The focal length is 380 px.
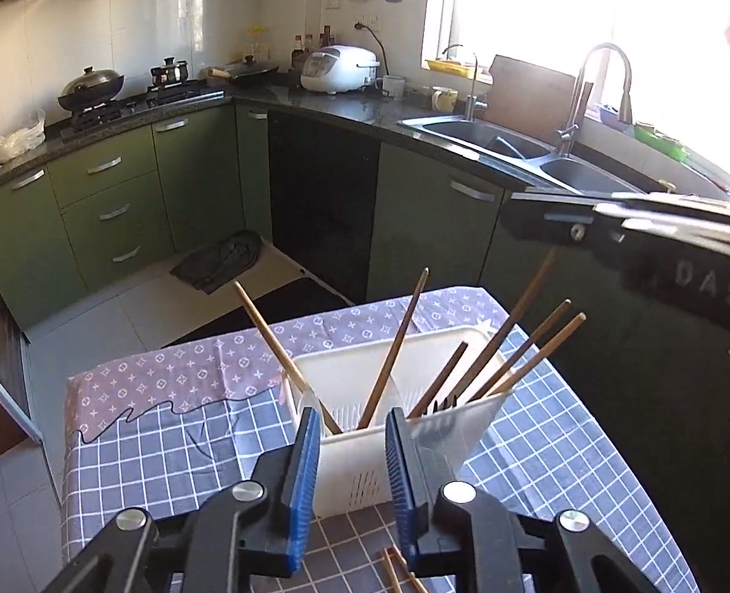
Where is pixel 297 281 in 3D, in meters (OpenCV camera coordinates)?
(-0.298, -0.067, 1.658)

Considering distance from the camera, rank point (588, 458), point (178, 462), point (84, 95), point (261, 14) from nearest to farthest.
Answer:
point (178, 462), point (588, 458), point (84, 95), point (261, 14)

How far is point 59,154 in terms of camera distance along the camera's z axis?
100.4 centimetres

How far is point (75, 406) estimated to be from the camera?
338 mm

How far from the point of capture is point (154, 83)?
1.364 meters

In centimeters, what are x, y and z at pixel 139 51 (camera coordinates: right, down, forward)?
(-111.5, -128.0, 137.5)

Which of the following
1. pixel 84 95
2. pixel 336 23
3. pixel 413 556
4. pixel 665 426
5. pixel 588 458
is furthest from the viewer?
pixel 336 23

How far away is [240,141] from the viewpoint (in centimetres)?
156.5

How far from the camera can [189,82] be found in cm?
154.1

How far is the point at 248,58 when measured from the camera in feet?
5.173

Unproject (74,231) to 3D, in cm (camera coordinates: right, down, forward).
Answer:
(-118.2, -29.6, 121.2)

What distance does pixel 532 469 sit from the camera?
333 millimetres

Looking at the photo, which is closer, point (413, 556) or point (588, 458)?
point (413, 556)

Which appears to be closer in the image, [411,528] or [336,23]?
[411,528]

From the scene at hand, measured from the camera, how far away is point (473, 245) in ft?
3.098

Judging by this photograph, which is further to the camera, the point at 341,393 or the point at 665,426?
the point at 665,426

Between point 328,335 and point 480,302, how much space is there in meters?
0.230

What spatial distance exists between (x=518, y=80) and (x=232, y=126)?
1.200m

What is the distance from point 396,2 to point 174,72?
1032 millimetres

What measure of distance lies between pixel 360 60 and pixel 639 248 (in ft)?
5.268

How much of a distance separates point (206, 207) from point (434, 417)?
5.698 feet

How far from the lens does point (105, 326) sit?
1367 mm

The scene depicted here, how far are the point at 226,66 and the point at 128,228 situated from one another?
0.918 metres
